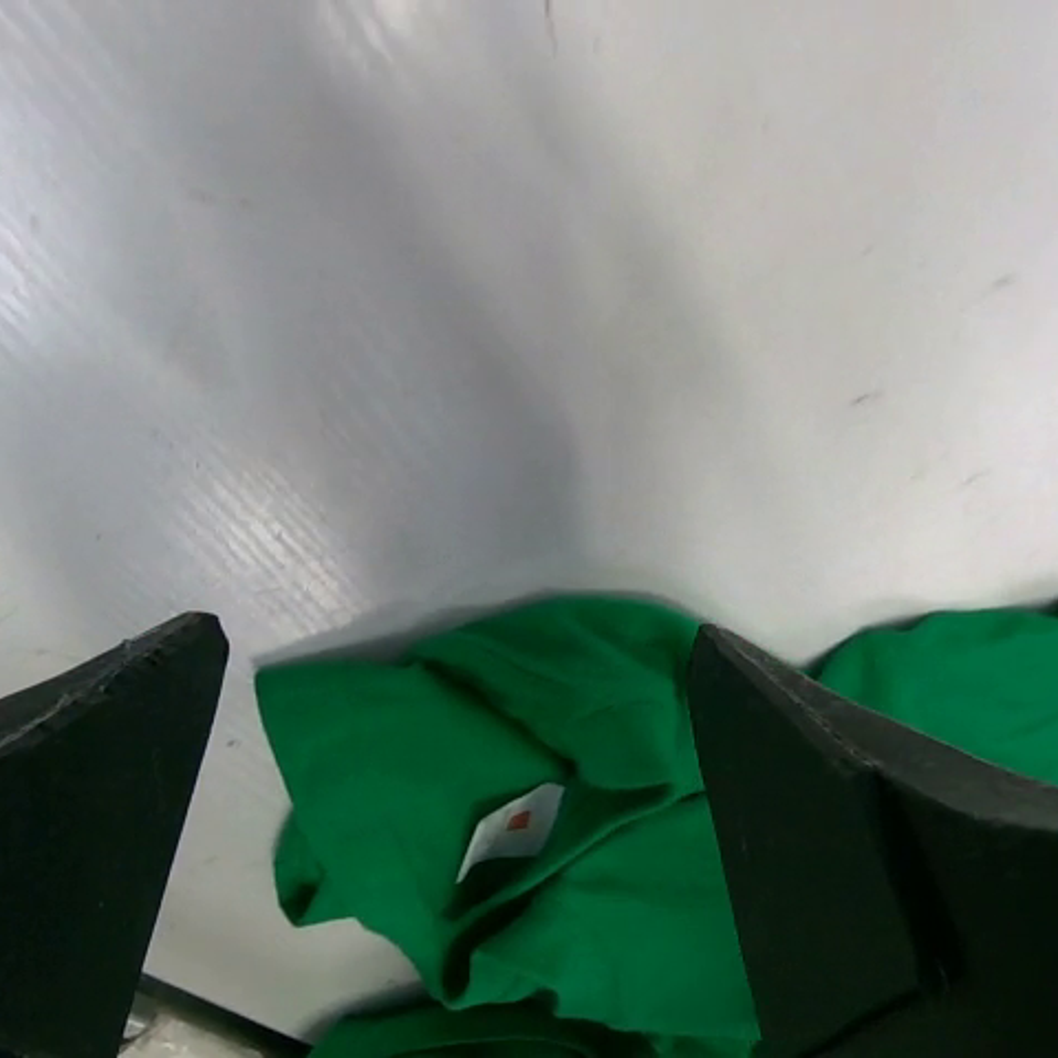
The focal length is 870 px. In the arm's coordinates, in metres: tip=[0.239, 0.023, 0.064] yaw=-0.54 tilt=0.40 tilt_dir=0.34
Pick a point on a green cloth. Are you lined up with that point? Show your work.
Green cloth: at (607, 931)
Where the gripper would land: (397, 480)
Gap right in the picture: about 0.046 m
Gap up in the picture: about -0.133 m
Picture right, in the arm's axes = (cos(yaw), sin(yaw)) = (cos(-0.54), sin(-0.54)) = (0.858, -0.514)
Picture up, in the arm's axes = (-sin(yaw), cos(yaw)) = (0.514, 0.858)
Move = gap right * picture right + gap up * picture up = 0.046 * (0.858, -0.514) + (-0.133) * (0.514, 0.858) = (-0.029, -0.138) m
Target = tip + move = (0.239, 0.023) + (-0.029, -0.138) = (0.210, -0.115) m
Length of the move = sqrt((-0.029)^2 + (-0.138)^2) = 0.141 m
Lined up (within 0.02 m)? 0.141 >= 0.02, so no
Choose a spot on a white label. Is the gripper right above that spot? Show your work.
White label: at (510, 832)
Where the gripper would land: (397, 480)
Gap right in the picture: about 0.024 m
Gap up in the picture: about -0.113 m
Picture right, in the arm's axes = (cos(yaw), sin(yaw)) = (cos(-0.54), sin(-0.54)) = (0.858, -0.514)
Picture up, in the arm's axes = (-sin(yaw), cos(yaw)) = (0.514, 0.858)
Move = gap right * picture right + gap up * picture up = 0.024 * (0.858, -0.514) + (-0.113) * (0.514, 0.858) = (-0.037, -0.109) m
Target = tip + move = (0.239, 0.023) + (-0.037, -0.109) = (0.202, -0.086) m
Length of the move = sqrt((-0.037)^2 + (-0.109)^2) = 0.115 m
Lined up (within 0.02 m)? 0.115 >= 0.02, so no
